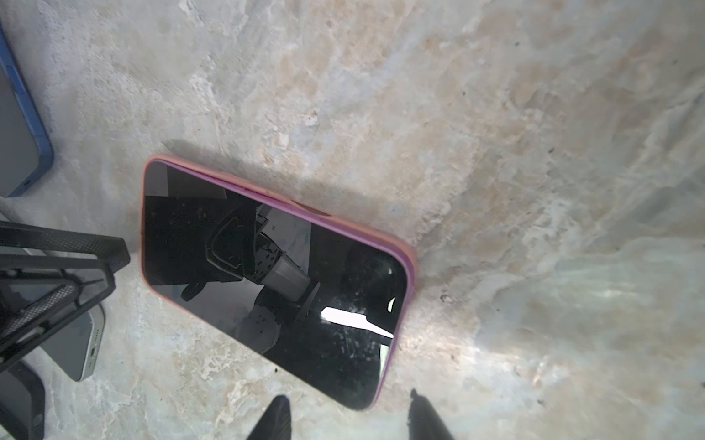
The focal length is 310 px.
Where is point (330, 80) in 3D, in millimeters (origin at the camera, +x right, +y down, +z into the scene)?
(-10, -54, 132)

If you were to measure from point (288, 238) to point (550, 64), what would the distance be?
0.373ft

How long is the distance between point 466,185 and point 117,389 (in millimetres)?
270

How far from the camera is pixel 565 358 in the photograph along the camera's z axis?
0.372 feet

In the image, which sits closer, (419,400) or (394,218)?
(419,400)

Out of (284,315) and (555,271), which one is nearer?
(555,271)

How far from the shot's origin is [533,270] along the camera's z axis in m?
0.114

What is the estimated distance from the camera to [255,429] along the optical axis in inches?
2.95

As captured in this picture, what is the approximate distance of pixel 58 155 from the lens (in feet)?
0.668

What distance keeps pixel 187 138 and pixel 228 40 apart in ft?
0.165

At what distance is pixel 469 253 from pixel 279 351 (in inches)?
3.85

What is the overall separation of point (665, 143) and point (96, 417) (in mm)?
369

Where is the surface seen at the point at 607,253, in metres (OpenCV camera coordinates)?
(0.087, 0.011, 0.106)

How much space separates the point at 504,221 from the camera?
0.379ft

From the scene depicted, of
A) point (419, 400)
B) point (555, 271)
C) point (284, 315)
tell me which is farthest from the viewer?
point (284, 315)

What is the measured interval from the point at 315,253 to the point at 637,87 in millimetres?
121

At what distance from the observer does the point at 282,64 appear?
0.139 metres

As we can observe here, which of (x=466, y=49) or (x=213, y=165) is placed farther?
(x=213, y=165)

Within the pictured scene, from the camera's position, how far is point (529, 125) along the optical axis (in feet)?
0.359

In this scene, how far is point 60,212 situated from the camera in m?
0.211

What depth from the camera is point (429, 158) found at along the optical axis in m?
0.122

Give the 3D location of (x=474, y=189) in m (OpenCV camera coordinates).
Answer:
(0.046, -0.010, 0.118)

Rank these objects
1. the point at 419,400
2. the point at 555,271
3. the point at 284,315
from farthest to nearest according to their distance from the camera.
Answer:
1. the point at 284,315
2. the point at 555,271
3. the point at 419,400
